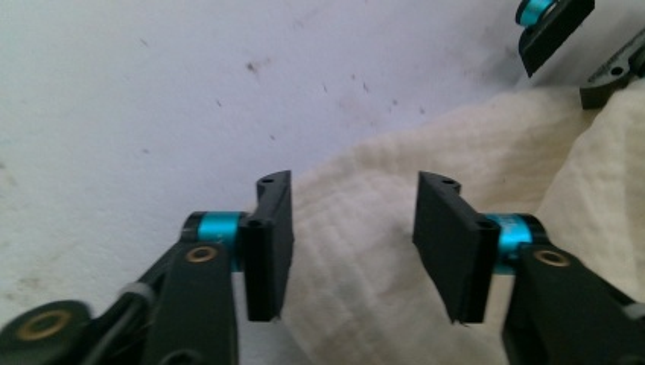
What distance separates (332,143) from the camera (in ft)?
0.50

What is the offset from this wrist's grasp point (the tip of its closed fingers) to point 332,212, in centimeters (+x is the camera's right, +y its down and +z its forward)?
(-0.6, 0.3, 0.1)

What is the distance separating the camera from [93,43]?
167 mm

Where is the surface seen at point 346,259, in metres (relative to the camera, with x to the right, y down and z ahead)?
(0.007, 0.023, 0.101)

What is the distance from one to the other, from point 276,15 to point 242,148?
88mm

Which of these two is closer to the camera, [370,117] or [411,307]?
[411,307]

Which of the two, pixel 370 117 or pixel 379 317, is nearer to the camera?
pixel 379 317

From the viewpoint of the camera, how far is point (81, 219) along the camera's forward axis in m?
0.13

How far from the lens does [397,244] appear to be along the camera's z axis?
106mm

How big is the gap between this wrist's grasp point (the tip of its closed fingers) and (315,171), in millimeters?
22

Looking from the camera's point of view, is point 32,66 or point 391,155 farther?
point 32,66

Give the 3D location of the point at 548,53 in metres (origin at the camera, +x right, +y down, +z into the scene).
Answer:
(0.111, -0.063, 0.161)

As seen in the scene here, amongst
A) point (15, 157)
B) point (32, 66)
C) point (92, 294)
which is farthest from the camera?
point (32, 66)

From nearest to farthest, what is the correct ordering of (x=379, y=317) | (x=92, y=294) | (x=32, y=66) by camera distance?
1. (x=379, y=317)
2. (x=92, y=294)
3. (x=32, y=66)

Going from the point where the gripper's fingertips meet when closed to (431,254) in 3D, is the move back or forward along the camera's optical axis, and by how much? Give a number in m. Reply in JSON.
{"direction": "back", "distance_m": 0.024}

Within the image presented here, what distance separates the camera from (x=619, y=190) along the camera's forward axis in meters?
0.10

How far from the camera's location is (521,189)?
132 millimetres

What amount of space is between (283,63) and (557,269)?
149 millimetres

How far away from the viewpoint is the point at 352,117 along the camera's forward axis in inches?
6.27

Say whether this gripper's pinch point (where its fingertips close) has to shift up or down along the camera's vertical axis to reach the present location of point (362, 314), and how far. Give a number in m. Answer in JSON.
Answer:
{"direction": "down", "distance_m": 0.030}

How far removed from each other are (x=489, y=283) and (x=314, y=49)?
14.7cm

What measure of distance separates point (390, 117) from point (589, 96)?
87mm

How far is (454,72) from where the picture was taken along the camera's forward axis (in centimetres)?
17.8

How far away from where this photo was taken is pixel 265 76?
16.6cm

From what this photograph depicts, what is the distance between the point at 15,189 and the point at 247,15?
13.6cm

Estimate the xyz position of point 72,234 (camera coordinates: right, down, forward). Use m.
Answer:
(-0.096, 0.020, 0.126)

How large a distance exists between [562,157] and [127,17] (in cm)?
22.5
